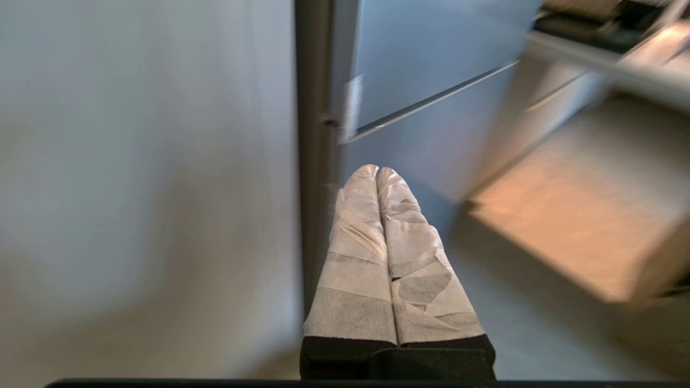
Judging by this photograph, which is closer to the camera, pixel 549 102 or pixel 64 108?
pixel 64 108

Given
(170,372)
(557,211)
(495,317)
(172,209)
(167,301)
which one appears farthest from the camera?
(557,211)

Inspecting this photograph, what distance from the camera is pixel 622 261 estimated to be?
58.08 inches

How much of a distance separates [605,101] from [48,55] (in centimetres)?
316.7

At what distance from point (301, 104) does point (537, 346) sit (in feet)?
3.721

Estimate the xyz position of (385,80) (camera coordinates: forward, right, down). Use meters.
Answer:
(0.545, 0.066, -0.179)

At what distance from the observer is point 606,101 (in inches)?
100.49

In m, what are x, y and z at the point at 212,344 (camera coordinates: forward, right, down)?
(0.742, -0.274, 0.310)

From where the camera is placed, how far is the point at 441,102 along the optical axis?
712 mm

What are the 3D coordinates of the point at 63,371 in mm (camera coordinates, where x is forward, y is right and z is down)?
(496, -390, 245)

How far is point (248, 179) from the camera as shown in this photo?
556 millimetres

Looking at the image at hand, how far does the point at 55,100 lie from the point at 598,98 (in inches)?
122.58

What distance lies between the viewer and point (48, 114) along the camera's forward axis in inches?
12.65

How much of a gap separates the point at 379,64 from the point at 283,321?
2.297 ft

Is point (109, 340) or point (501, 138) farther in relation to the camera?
point (501, 138)

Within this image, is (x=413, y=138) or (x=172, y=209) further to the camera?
(x=413, y=138)

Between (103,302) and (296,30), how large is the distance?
0.462 meters

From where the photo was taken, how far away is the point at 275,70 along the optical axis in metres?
0.474

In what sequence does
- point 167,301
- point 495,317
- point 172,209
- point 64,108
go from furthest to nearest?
point 495,317 → point 167,301 → point 172,209 → point 64,108

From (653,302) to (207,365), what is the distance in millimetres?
1285

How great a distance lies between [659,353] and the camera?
1.079 metres

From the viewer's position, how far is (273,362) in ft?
3.405

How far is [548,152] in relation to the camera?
6.607ft
